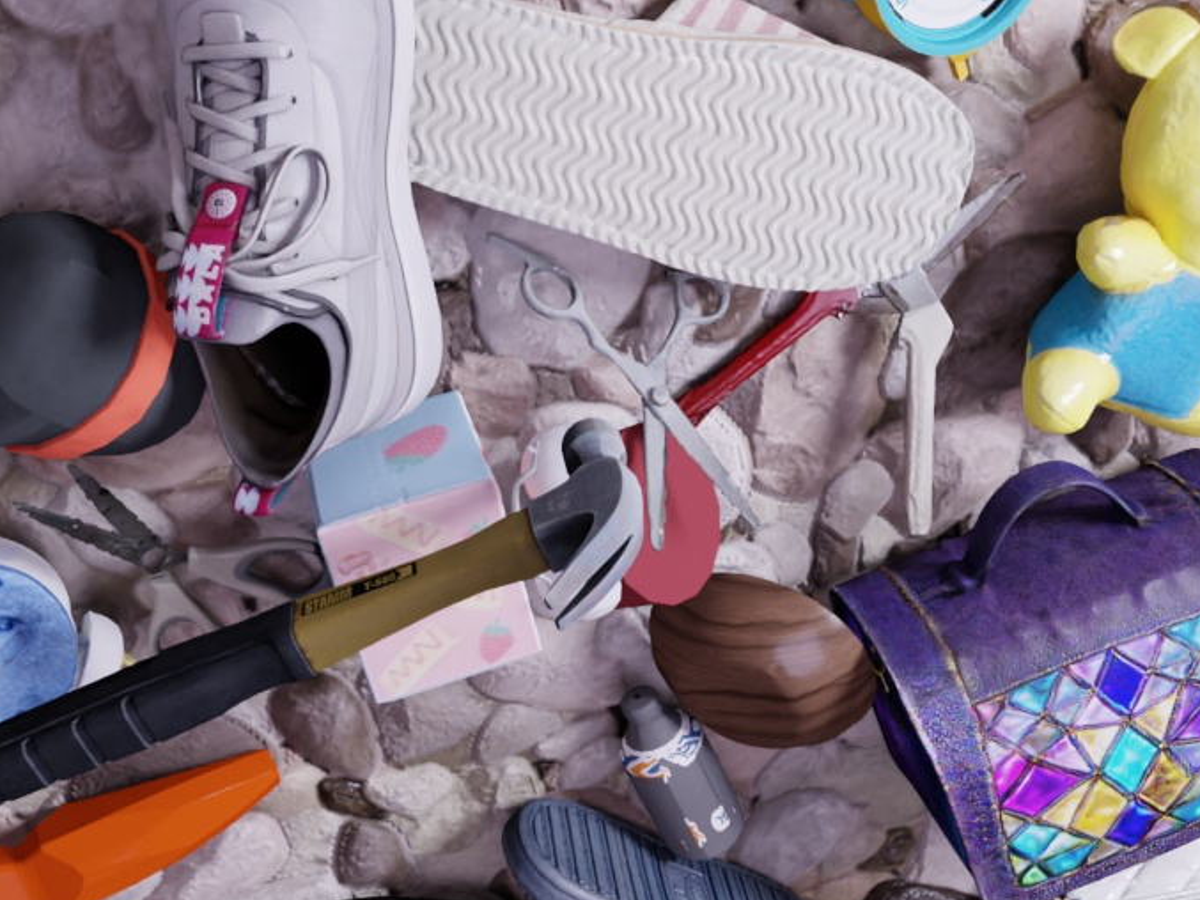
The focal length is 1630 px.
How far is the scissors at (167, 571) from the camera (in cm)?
71.8
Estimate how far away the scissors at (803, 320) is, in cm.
76.8
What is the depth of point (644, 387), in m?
0.706
